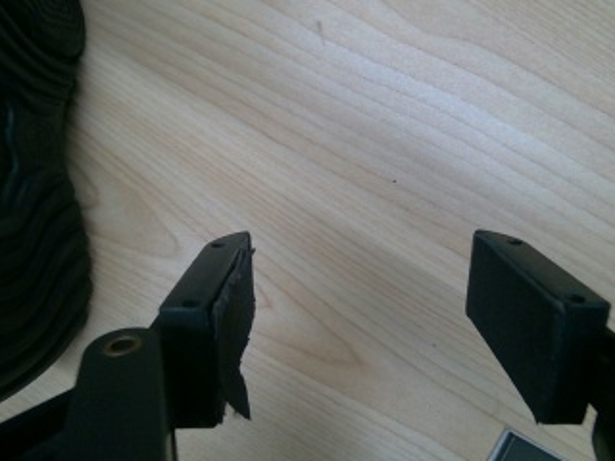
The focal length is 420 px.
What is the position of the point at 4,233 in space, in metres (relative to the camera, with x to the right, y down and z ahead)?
(-0.087, 0.001, 0.124)

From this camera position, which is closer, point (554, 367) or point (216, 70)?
point (554, 367)

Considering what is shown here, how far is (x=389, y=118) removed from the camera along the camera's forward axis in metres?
0.159

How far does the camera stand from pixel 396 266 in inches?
6.15

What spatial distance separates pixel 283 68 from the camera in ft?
0.532

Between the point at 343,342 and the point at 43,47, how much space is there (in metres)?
0.145

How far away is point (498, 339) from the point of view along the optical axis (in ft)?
0.290

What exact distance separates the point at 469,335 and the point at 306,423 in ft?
0.227

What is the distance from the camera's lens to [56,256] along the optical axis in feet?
0.466

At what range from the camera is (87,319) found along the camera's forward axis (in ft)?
0.525

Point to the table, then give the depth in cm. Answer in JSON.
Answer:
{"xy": [456, 123], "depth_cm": 15.8}

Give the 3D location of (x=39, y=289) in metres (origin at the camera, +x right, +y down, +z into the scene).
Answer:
(-0.085, 0.019, 0.135)

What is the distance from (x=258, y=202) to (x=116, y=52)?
0.267ft

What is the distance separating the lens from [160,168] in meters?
0.162

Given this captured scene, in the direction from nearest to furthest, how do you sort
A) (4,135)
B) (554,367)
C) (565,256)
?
(554,367) < (4,135) < (565,256)

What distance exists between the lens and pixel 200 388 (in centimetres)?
7.2

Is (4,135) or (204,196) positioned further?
(204,196)
